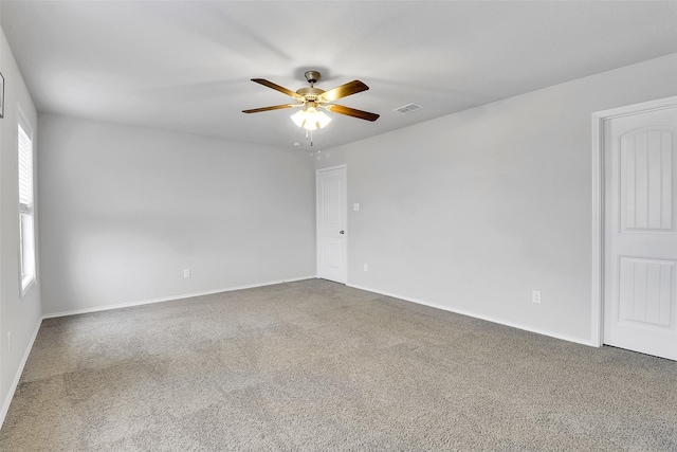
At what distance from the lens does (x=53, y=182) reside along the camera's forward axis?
3.93 metres

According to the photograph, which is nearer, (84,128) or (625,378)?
(625,378)

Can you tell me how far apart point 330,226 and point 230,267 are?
5.82 ft

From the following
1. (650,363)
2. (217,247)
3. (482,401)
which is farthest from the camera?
(217,247)

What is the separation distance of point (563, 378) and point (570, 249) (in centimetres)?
122

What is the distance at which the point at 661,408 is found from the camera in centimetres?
202

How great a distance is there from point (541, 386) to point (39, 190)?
5152 millimetres

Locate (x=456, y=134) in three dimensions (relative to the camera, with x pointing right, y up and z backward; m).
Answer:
(1.37, 1.05, -3.98)

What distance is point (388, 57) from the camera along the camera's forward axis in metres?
2.58

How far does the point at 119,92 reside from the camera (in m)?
3.23

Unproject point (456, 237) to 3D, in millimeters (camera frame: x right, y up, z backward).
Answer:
(1383, -136, -4027)

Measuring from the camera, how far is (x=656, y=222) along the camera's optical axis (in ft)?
8.86

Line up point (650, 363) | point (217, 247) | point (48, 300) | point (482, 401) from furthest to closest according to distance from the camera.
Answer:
1. point (217, 247)
2. point (48, 300)
3. point (650, 363)
4. point (482, 401)

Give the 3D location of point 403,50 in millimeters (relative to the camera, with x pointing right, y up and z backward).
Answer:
(468, 1264, -2473)

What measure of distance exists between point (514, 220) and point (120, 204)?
4614 millimetres

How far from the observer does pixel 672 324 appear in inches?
104

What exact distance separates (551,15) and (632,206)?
68.9 inches

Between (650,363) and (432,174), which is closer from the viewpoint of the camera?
(650,363)

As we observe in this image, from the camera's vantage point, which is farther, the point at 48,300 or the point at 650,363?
the point at 48,300

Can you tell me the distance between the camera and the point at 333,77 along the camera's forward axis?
115 inches

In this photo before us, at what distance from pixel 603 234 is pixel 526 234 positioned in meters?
0.61

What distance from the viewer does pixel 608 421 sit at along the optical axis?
1.90 metres

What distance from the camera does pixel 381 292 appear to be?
196 inches
